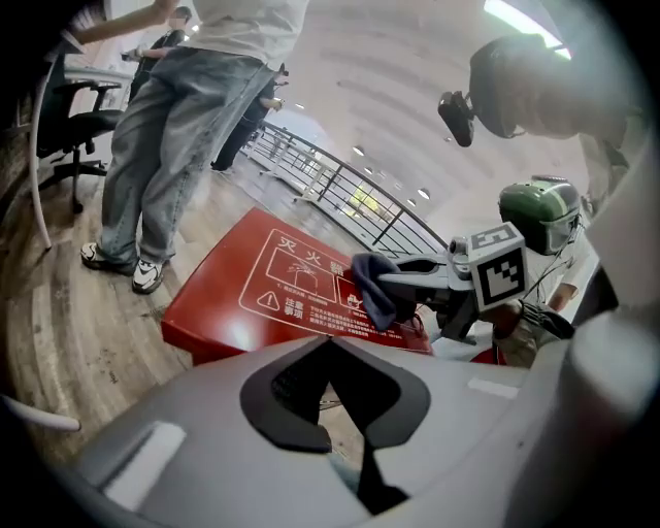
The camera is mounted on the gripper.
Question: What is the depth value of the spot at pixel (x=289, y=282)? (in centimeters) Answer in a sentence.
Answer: The spot at pixel (x=289, y=282) lies at roughly 15.1 cm from the camera.

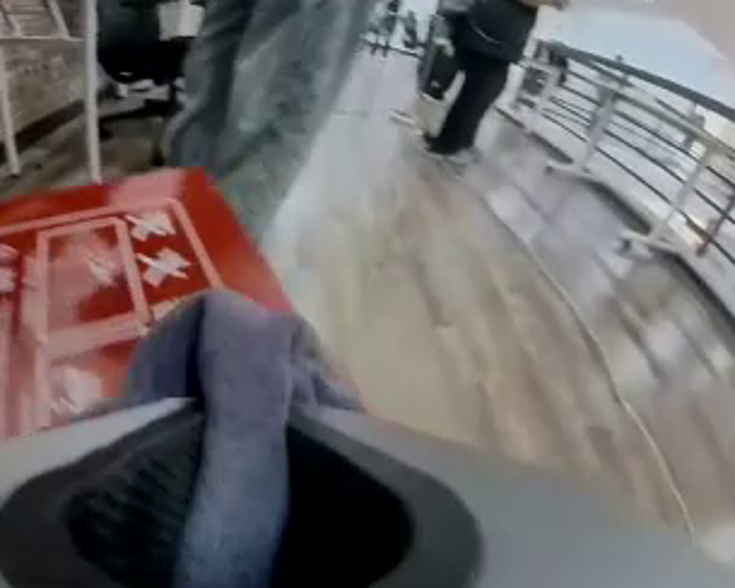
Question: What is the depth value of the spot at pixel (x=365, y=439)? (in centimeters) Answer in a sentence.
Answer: The spot at pixel (x=365, y=439) lies at roughly 9.0 cm from the camera.

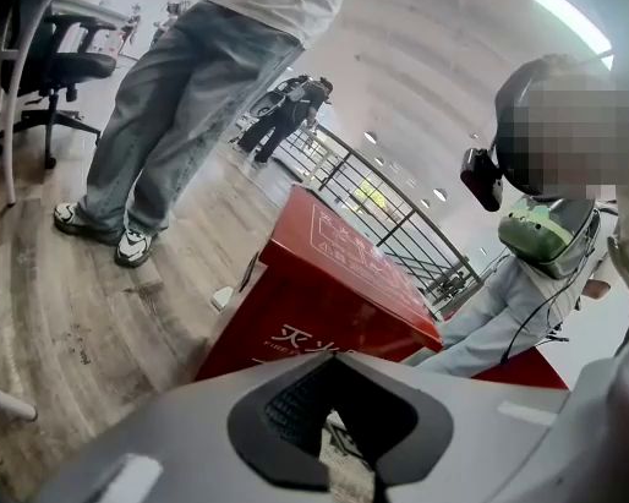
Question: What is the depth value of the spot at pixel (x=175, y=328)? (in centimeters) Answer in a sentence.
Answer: The spot at pixel (x=175, y=328) lies at roughly 48.0 cm from the camera.

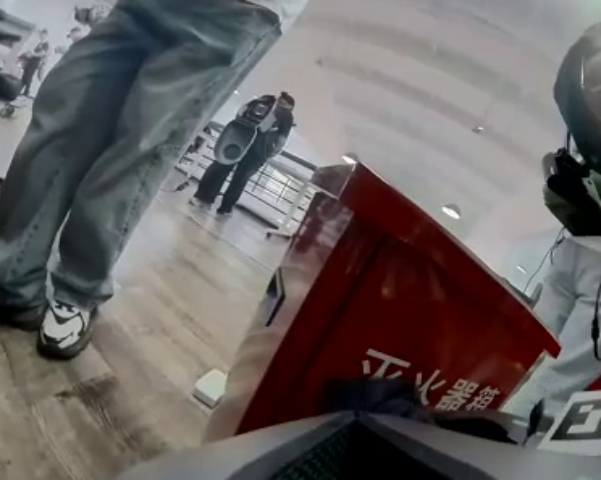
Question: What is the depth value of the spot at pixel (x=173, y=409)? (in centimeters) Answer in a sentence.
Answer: The spot at pixel (x=173, y=409) lies at roughly 44.0 cm from the camera.

